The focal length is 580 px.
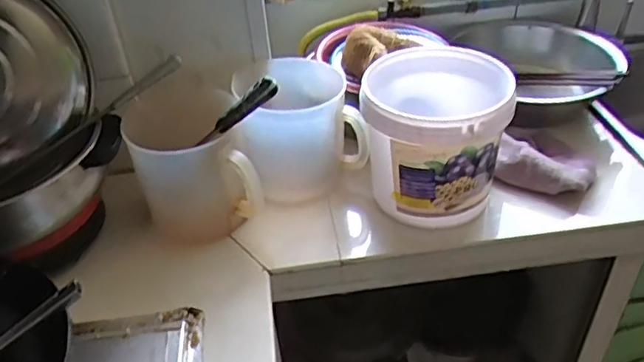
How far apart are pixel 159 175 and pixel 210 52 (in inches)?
8.66

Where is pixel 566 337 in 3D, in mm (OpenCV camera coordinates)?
(494, 318, 1164)

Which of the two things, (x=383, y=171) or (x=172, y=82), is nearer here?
(x=383, y=171)

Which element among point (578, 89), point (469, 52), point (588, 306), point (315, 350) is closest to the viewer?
point (469, 52)

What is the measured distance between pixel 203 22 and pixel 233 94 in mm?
120

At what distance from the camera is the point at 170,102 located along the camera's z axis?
919 millimetres

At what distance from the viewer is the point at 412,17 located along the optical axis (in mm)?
1063

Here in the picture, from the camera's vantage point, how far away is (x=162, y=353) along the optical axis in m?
0.67

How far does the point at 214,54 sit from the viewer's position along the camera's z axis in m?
0.87

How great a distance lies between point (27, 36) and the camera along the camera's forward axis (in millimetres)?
765

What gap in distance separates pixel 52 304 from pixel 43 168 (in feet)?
1.10

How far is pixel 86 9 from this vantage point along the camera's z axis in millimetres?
842

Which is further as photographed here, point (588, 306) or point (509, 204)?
point (588, 306)

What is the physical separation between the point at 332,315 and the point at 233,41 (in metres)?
0.65

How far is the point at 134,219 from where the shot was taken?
82.4 cm

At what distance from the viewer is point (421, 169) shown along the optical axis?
2.511 feet

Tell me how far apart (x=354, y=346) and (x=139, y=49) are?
799mm

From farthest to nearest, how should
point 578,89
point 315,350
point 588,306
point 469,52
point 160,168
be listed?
point 315,350 → point 588,306 → point 578,89 → point 469,52 → point 160,168

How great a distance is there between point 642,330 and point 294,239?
0.73 metres

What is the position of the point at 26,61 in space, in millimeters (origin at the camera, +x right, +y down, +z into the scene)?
(-389, -157, 758)

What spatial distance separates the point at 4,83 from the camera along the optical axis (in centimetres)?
76.3

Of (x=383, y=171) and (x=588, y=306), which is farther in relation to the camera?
(x=588, y=306)

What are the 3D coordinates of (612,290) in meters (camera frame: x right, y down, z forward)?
(0.502, 0.189, 0.994)
